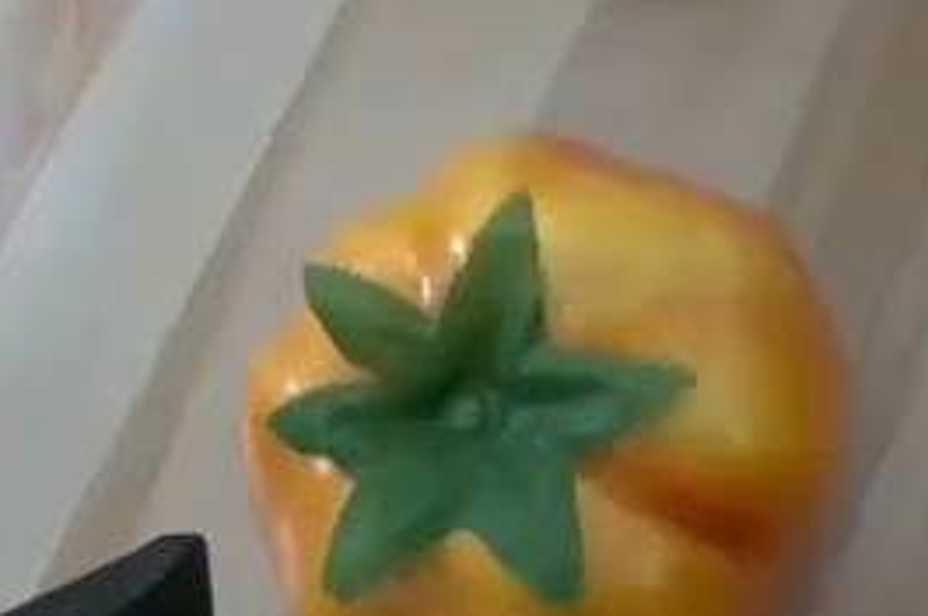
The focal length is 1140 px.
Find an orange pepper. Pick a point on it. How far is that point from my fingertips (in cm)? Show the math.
Where the fingertips would meet: pixel (644, 585), depth ~ 11.0 cm
Orange pepper: pixel (541, 474), depth ~ 12.5 cm
Ahead = object depth - fingertip depth = 12.5 - 11.0 = 1.5 cm
Right of the fingertips ~ -1.0 cm
Down from the fingertips ~ -0.9 cm
Distance = sqrt(ahead**2 + right**2 + down**2) = sqrt(1.5**2 + (-1.0)**2 + (-0.9)**2) = 2.0 cm
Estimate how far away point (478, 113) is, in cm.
20.6
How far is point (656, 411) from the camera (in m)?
0.12
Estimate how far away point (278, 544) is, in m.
0.14
